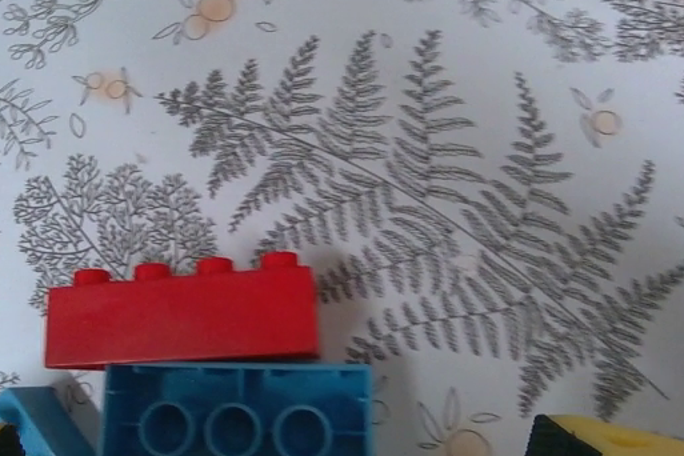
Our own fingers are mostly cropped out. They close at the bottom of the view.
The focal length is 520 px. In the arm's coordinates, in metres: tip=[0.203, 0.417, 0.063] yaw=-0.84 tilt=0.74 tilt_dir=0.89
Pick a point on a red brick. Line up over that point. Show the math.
Red brick: pixel (179, 316)
Going straight down, the gripper lands at: (291, 435)
Error right in the picture ≈ -0.024 m
Error up in the picture ≈ 0.027 m
Picture right, in the arm's axes = (cos(yaw), sin(yaw)) = (cos(-0.84), sin(-0.84)) = (0.667, -0.745)
Picture up, in the arm's axes = (-sin(yaw), cos(yaw)) = (0.745, 0.667)
Move = error right * picture right + error up * picture up = -0.024 * (0.667, -0.745) + 0.027 * (0.745, 0.667) = (0.004, 0.036) m
New position = tip + move = (0.203, 0.417) + (0.004, 0.036) = (0.207, 0.453) m
Distance to move = sqrt(0.004^2 + 0.036^2) = 0.036 m
Already lined up (within 0.02 m)? 0.036 >= 0.02, so no
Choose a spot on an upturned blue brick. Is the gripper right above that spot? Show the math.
Upturned blue brick: pixel (236, 436)
Going straight down, the gripper lands at: (291, 435)
Error right in the picture ≈ -0.013 m
Error up in the picture ≈ -0.001 m
Picture right, in the arm's axes = (cos(yaw), sin(yaw)) = (cos(-0.84), sin(-0.84)) = (0.667, -0.745)
Picture up, in the arm's axes = (-sin(yaw), cos(yaw)) = (0.745, 0.667)
Move = error right * picture right + error up * picture up = -0.013 * (0.667, -0.745) + (-0.001) * (0.745, 0.667) = (-0.009, 0.009) m
New position = tip + move = (0.203, 0.417) + (-0.009, 0.009) = (0.194, 0.426) m
Distance to move = sqrt((-0.009)^2 + 0.009^2) = 0.013 m
Lined up (within 0.02 m)? 0.013 < 0.02, so yes
